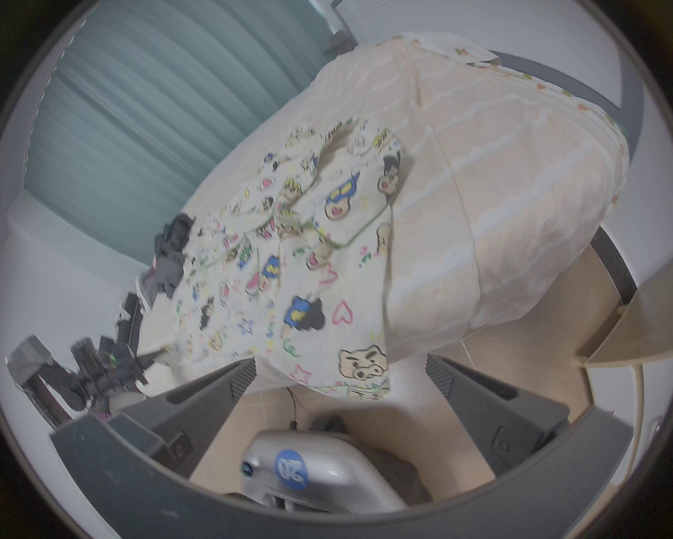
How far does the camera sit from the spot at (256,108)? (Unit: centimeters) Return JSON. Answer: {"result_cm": 110.9}
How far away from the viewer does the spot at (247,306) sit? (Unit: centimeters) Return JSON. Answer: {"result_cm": 22.7}
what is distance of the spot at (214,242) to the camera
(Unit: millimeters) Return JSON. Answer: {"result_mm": 382}
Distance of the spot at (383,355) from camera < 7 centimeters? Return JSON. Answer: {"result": false}
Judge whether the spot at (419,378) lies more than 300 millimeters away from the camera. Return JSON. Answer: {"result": true}
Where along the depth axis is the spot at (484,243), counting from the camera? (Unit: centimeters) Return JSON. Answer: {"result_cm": 13.1}
